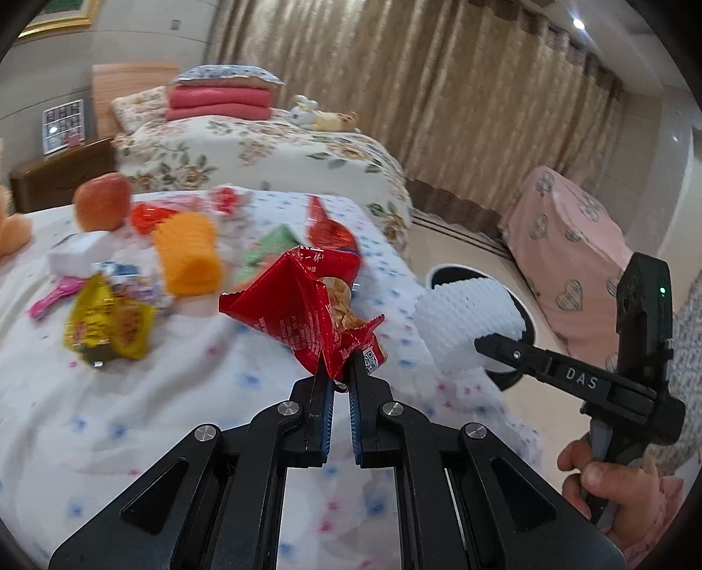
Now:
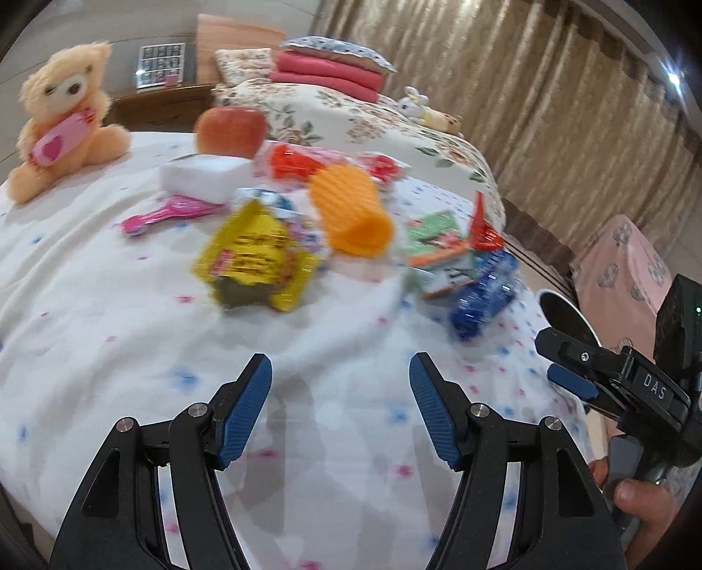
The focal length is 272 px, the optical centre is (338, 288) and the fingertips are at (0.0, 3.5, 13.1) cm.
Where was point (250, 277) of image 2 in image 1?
[94, 341]
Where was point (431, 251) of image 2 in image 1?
[255, 275]
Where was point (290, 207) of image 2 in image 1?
[126, 272]
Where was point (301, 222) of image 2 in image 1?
[137, 281]
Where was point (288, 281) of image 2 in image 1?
[135, 333]
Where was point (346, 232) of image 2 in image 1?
[177, 278]
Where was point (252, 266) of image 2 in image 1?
[93, 332]
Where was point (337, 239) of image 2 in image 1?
[172, 286]
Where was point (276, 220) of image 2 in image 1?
[114, 287]
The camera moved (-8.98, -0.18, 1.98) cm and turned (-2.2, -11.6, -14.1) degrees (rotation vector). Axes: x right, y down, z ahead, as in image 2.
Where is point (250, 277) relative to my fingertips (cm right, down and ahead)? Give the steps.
Match in image 1: (94, 341)
Lens distortion: too large to triangulate
Estimated depth ≈ 12.9 cm
Right of the camera = (x - centre x) × depth / focal length = (250 - 338) × 12.9 / 272 = -4.2 cm
Down from the camera = (y - centre y) × depth / focal length = (277 - 288) × 12.9 / 272 = -0.5 cm
From the fingertips = (right, down, depth) - fingertips = (-4.2, -0.5, 12.9) - (0.0, 3.5, 13.1) = (-4.2, -4.0, -0.2) cm
Is that point where the fingertips would close? no
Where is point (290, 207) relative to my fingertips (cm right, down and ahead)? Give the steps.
Match in image 1: (126, 272)
Lens distortion: too large to triangulate
Estimated depth ≈ 17.1 cm
Right of the camera ≈ -3.1 cm
Down from the camera ≈ -5.3 cm
From the fingertips = (right, down, depth) - fingertips = (-3.1, -5.3, 17.1) - (0.0, 3.5, 13.1) = (-3.1, -8.8, 4.0) cm
Is that point where the fingertips would close? no
